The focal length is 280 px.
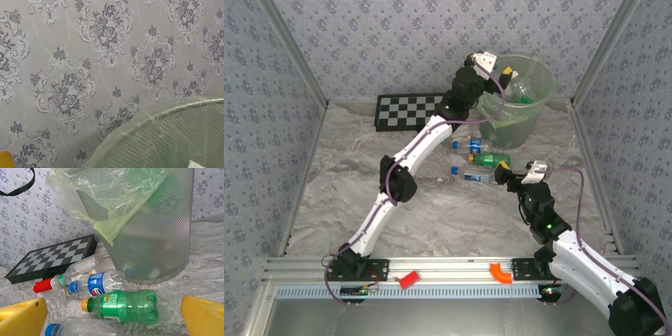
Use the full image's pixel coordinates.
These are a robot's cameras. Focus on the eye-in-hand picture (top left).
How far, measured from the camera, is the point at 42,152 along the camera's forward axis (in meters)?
0.321

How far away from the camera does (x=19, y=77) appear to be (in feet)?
0.930

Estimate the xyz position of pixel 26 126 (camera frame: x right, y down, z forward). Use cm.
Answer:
(-8.8, 4.4, 30.4)

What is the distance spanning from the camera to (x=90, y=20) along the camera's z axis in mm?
294

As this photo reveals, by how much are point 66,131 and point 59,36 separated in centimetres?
10.9

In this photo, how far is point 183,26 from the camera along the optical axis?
1.149 feet

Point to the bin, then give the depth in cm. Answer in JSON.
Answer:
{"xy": [150, 129], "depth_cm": 25.9}

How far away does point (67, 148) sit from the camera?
335 mm

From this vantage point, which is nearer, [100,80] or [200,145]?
[200,145]

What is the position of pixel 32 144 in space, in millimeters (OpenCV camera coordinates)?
(-84, 65, 313)

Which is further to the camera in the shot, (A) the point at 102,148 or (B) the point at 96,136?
(B) the point at 96,136

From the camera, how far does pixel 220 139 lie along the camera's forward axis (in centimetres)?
27.6

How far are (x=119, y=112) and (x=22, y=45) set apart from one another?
5.63 inches

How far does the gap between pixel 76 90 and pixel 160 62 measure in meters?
0.114

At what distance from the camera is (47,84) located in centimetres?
29.9

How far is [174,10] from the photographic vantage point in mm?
336

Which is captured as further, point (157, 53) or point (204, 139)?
point (157, 53)
